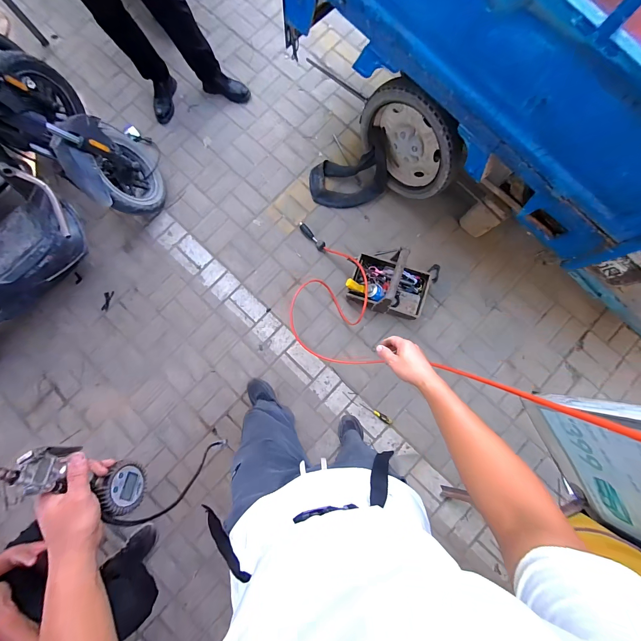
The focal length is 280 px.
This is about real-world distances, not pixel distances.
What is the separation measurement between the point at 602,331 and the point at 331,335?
4.064 feet

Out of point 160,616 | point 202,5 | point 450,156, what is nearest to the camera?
point 450,156

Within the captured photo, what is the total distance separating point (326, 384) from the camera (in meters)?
1.322

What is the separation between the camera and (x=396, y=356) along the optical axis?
540mm

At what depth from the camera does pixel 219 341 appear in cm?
135.7

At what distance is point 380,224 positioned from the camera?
1399mm

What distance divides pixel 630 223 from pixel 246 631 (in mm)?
1166

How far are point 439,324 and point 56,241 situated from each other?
5.513ft

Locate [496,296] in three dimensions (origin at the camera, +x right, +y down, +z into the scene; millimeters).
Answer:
(843, -117, 1357)

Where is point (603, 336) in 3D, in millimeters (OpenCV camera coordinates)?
(1305, 74, 1309)

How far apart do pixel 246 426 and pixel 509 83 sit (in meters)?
1.130

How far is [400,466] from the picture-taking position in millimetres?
1285

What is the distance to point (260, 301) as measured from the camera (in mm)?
1366

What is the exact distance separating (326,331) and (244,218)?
0.701 meters

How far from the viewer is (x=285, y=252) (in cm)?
141.4

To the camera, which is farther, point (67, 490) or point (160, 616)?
point (160, 616)

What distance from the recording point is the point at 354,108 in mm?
1475

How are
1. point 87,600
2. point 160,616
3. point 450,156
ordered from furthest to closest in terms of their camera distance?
point 160,616 → point 450,156 → point 87,600

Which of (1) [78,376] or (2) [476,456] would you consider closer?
(2) [476,456]

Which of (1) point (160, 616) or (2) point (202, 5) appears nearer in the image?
(1) point (160, 616)

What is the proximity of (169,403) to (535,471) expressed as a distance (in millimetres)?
1715

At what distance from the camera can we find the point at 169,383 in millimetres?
1333

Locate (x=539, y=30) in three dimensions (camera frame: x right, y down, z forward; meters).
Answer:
(0.474, -0.630, 0.615)
